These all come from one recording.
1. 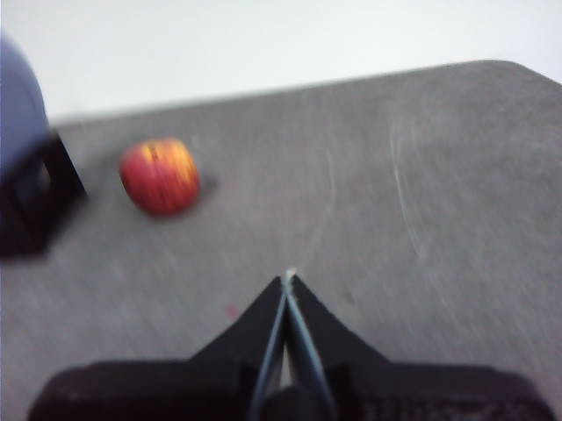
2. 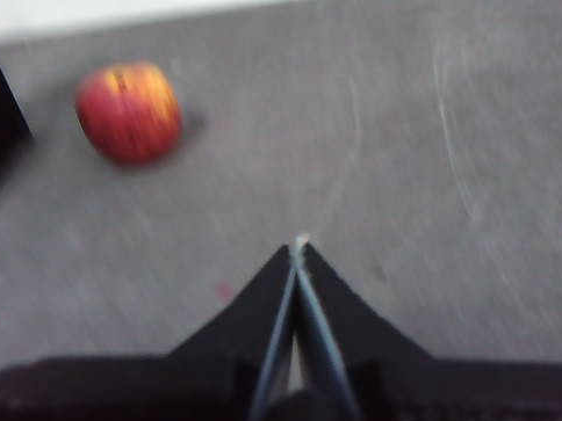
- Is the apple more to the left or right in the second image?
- left
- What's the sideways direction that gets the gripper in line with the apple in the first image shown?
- left
